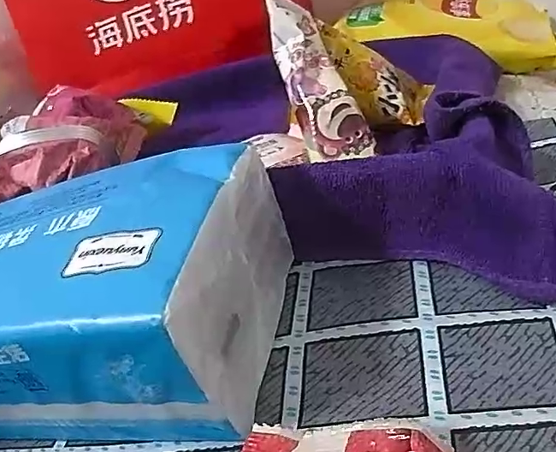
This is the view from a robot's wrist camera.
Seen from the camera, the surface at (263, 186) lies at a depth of 17.9 cm.
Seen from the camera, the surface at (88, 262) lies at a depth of 13.4 cm.
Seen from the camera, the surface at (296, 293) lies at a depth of 19.1 cm.
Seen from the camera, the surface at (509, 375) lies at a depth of 13.4 cm.
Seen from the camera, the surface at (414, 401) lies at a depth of 13.7 cm.
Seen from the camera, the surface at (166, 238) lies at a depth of 13.3 cm.
